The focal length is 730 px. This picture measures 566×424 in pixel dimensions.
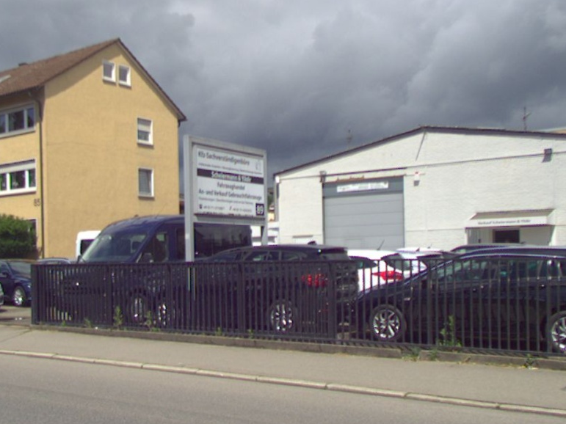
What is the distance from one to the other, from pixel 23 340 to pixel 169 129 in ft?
91.0

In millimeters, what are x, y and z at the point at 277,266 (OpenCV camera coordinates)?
(-108, 870, 12027)

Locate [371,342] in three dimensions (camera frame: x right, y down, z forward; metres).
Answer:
(1.29, 1.89, 11.07)

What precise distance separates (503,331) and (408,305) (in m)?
1.55

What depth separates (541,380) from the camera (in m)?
8.93

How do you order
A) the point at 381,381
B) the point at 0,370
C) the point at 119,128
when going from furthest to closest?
1. the point at 119,128
2. the point at 0,370
3. the point at 381,381

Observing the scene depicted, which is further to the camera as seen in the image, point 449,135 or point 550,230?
point 449,135

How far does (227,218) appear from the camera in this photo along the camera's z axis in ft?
48.3

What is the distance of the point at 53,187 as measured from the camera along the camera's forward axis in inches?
1296

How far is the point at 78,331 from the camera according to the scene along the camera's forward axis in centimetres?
1407

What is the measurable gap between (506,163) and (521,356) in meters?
21.7

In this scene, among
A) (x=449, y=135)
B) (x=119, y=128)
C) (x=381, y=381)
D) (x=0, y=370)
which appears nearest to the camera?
(x=381, y=381)

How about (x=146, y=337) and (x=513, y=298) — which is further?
(x=146, y=337)

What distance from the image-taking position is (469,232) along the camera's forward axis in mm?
30388

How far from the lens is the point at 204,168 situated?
13964 mm

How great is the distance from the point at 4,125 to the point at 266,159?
898 inches

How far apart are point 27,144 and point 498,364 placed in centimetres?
2803

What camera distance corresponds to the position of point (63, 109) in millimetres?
33751

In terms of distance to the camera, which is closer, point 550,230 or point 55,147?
point 550,230

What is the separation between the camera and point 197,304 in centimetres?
1308

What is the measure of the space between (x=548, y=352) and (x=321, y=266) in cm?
345

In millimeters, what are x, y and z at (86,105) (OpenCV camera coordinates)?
(-9596, -5066, 35041)

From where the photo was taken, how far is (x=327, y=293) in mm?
11715
